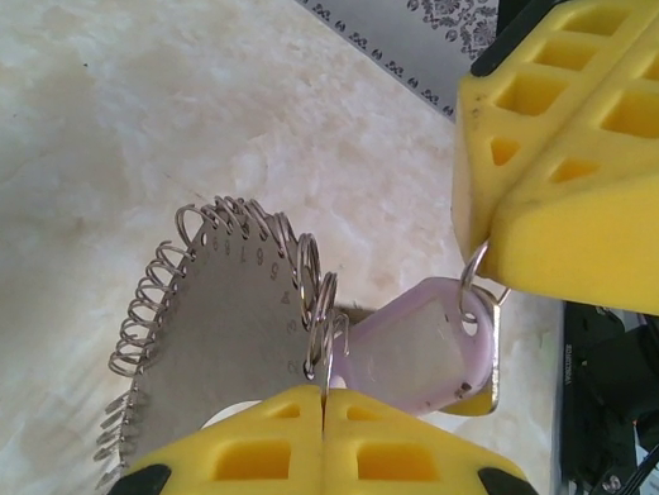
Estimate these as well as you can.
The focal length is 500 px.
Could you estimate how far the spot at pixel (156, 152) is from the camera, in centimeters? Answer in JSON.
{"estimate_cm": 34.0}
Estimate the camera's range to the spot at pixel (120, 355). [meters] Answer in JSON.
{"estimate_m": 0.255}
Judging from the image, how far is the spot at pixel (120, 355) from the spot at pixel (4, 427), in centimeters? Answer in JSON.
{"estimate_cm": 5.7}
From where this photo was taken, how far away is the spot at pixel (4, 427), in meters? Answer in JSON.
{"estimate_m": 0.219}
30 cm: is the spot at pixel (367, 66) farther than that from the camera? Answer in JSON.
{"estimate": true}
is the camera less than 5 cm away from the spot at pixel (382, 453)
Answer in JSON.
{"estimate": false}
